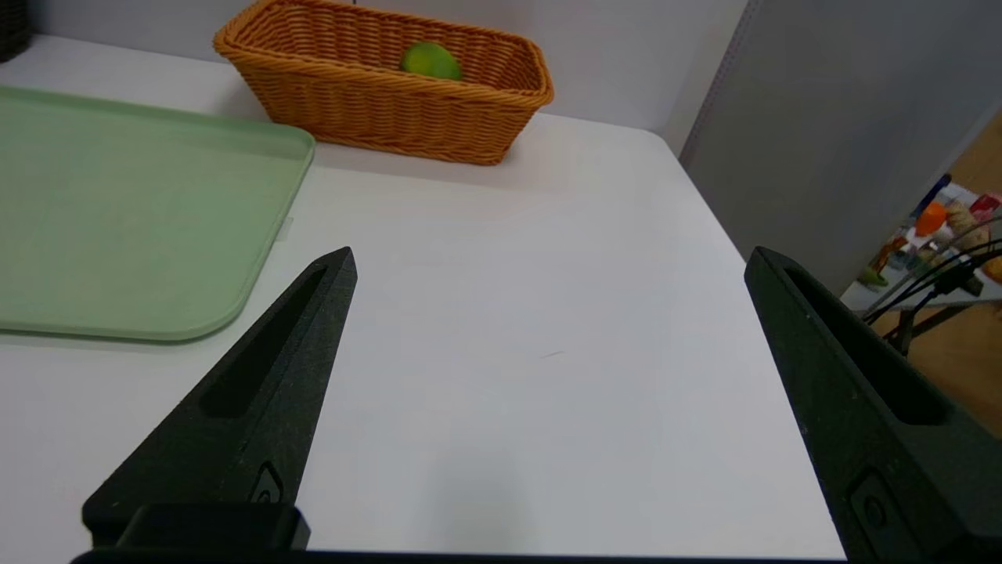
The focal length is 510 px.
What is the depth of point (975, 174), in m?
1.357
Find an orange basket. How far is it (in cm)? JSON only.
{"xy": [391, 118], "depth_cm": 46.3}
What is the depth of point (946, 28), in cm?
62.0
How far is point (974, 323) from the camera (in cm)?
176.5
